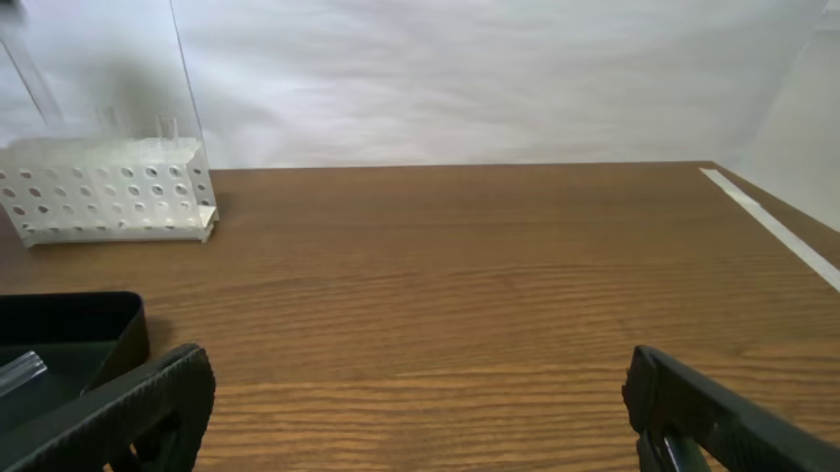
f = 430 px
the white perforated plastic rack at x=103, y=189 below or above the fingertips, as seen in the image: above
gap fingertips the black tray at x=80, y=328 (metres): 0.337
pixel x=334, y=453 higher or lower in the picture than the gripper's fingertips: lower
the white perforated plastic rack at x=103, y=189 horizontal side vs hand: left
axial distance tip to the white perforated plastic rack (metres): 0.283
